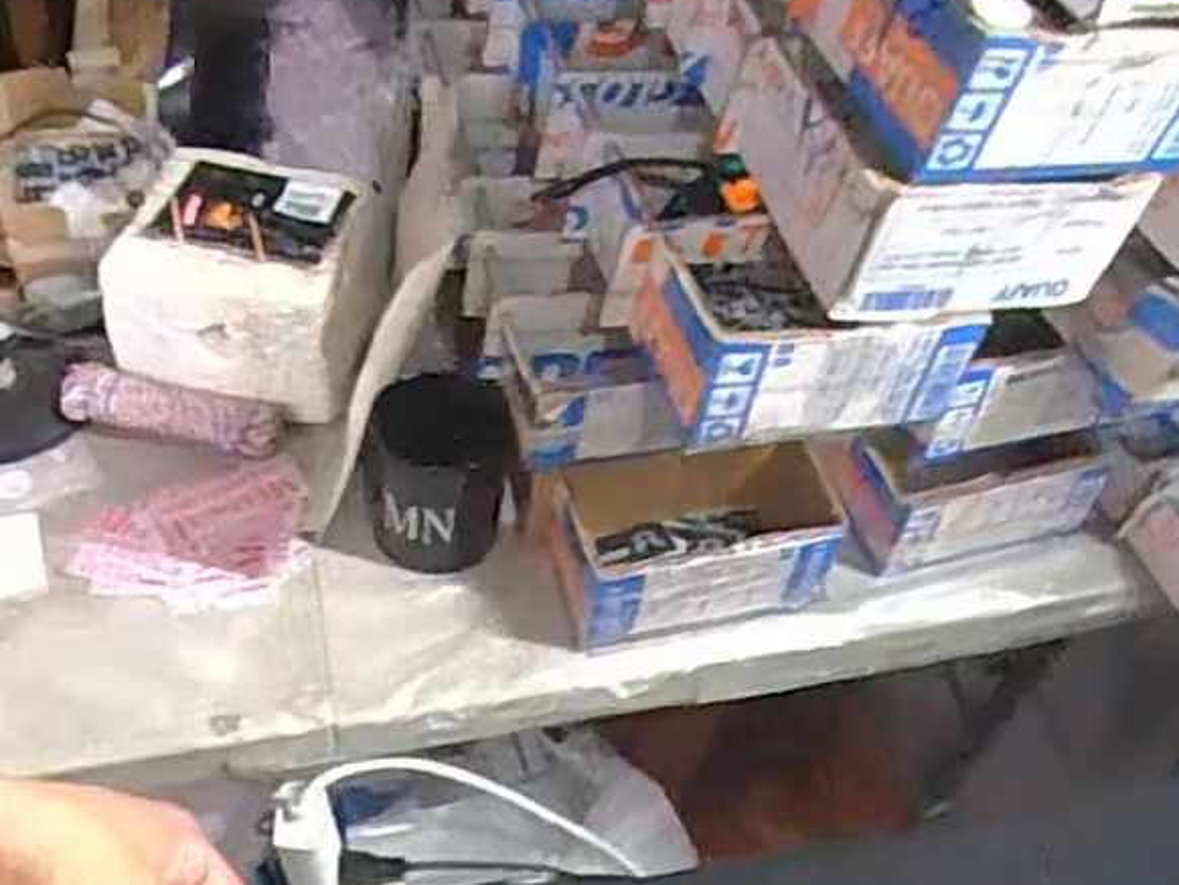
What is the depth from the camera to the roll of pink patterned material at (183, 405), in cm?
77.2
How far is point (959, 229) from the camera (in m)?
0.565
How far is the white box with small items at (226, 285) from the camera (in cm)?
80.2
